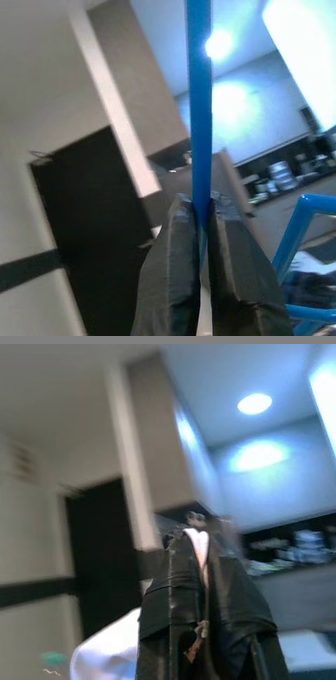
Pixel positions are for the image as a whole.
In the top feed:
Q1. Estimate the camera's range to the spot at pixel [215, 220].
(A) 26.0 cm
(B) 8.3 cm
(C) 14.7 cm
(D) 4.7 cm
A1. B

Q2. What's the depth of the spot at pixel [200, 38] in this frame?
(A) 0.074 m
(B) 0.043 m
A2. A

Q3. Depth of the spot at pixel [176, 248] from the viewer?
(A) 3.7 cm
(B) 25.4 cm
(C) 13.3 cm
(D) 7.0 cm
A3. D

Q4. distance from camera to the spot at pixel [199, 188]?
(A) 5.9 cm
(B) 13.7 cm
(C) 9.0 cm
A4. C

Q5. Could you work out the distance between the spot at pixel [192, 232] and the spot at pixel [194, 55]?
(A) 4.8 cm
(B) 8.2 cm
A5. A

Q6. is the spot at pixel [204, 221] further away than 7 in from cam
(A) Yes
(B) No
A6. B

